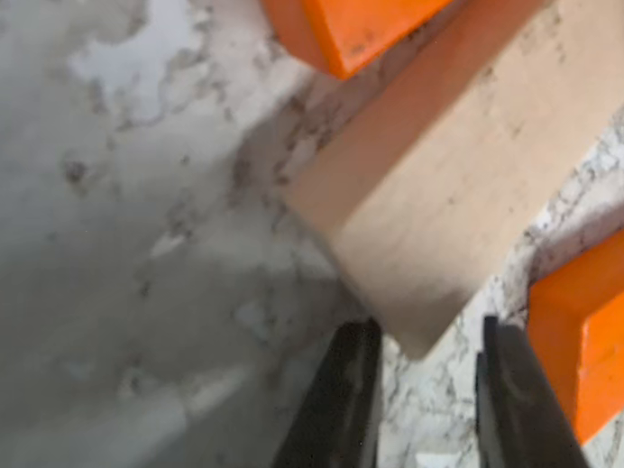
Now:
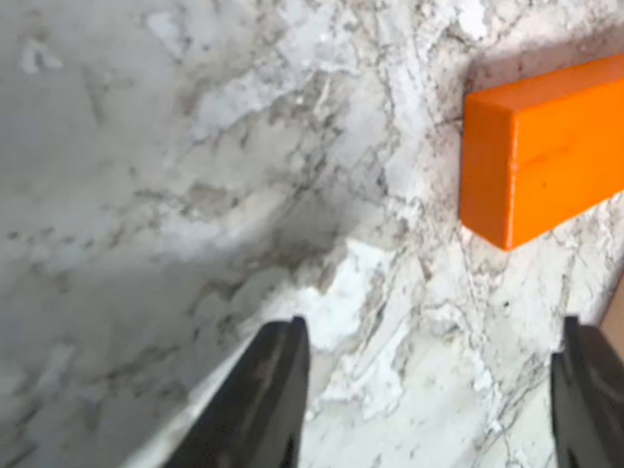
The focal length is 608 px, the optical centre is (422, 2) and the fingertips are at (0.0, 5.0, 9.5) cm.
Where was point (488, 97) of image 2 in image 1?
[554, 289]
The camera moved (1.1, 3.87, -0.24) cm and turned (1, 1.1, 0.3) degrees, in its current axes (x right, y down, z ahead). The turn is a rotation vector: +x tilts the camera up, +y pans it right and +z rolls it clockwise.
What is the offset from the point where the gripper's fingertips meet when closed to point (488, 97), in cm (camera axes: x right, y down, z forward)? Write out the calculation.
Match in image 1: (554, 289)
Lens distortion: small
Corrected for the turn = (554, 289) rotated by (-1, -1.1, -0.3) degrees = (544, 300)
Disparity in y = 300 - 97 = 203 px
Pixels from centre = 300 - 2 = 298 px
Depth = (focal length × move down - pixels from centre × move ahead) / disparity = (608 × 3.87 - 298 × (-0.24)) / 203 = (2352.96 - (-71.52)) / 203 = 2424.48 / 203 = 11.9 cm
Right of the camera ≈ 1.3 cm
Down from the camera ≈ 1.7 cm
Offset = (right, down, depth) - fingertips = (1.3, 1.7, 11.9) - (0.0, 5.0, 9.5) = (1.3, -3.3, 2.4) cm
Between the fingers? no
